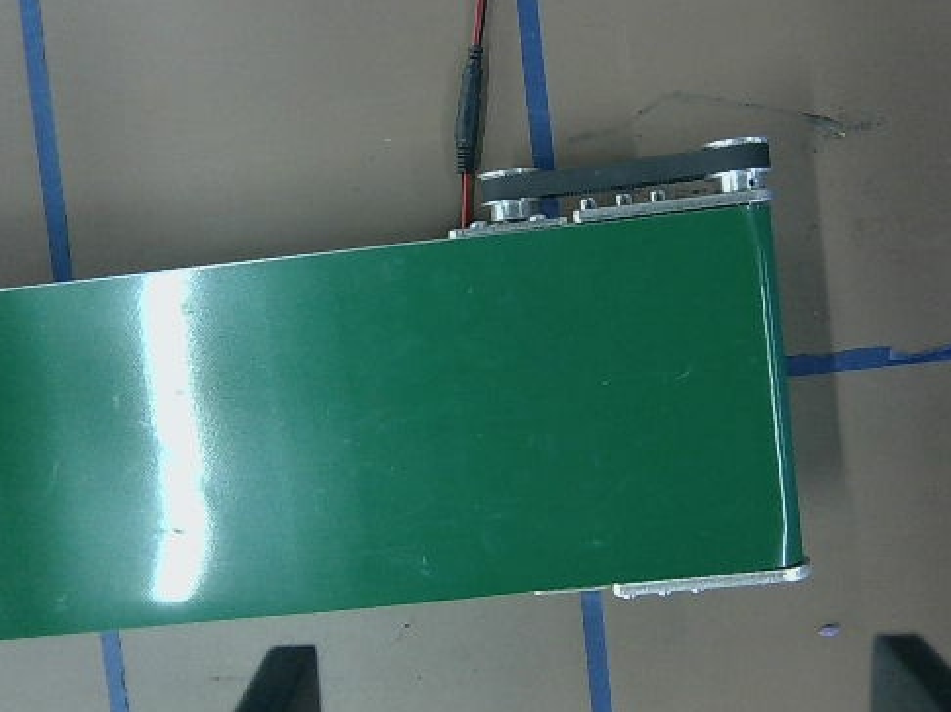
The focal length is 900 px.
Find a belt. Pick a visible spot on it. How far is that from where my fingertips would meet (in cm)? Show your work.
Where the fingertips would meet: at (589, 658), depth ≈ 16.0 cm
Belt: at (343, 445), depth ≈ 38.2 cm
Forward = object depth − fingertip depth = 38.2 − 16.0 = 22.2 cm
Right of the fingertips ≈ -8.9 cm
Down from the fingertips ≈ -0.7 cm
Distance = √(forward² + right² + down²) = √(22.2² + (-8.9)² + (-0.7)²) = 23.9 cm
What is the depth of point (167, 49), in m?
0.441
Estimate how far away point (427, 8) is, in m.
0.434
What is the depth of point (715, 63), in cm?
42.9
